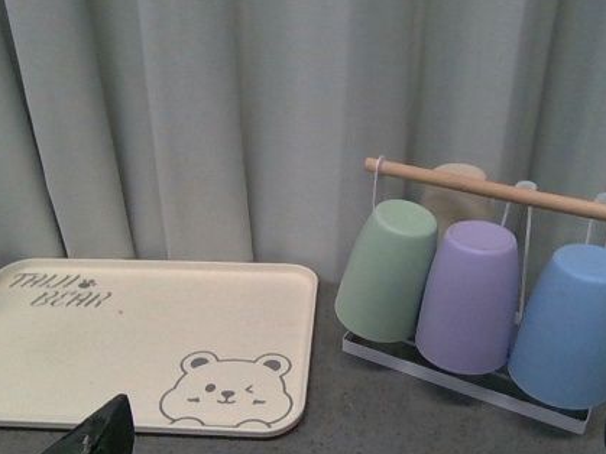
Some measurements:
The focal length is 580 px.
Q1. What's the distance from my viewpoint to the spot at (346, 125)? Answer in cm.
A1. About 60.0 cm.

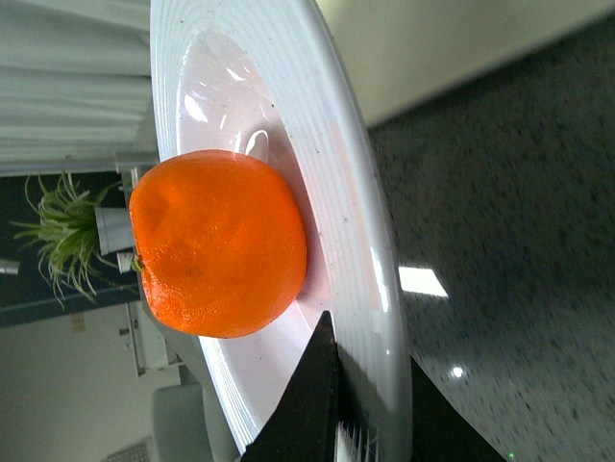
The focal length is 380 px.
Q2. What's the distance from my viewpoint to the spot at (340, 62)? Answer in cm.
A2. About 6.2 cm.

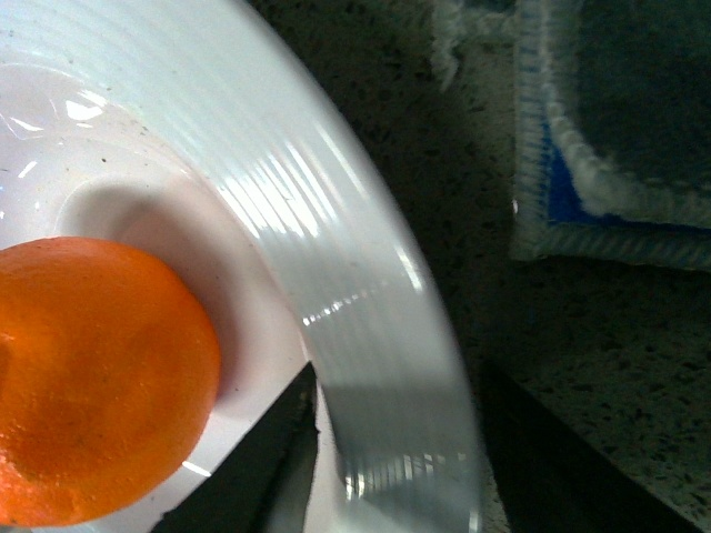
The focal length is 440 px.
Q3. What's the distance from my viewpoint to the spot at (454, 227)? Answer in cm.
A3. About 9.2 cm.

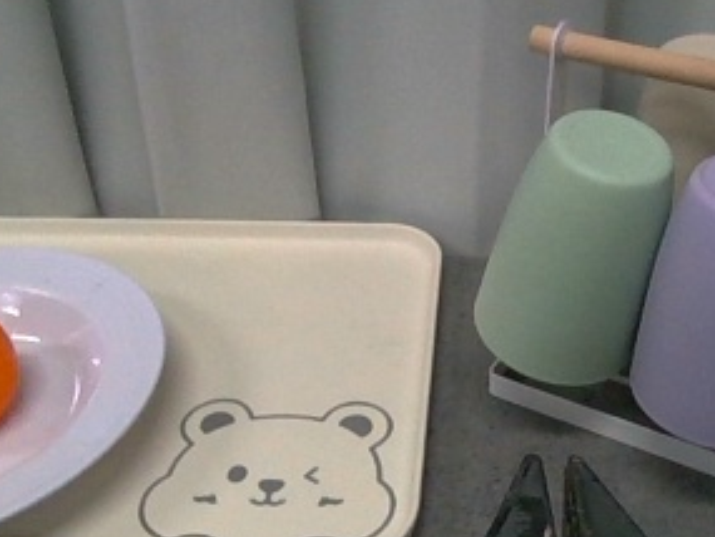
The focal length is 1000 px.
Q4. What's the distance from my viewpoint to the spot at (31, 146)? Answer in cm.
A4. About 64.2 cm.

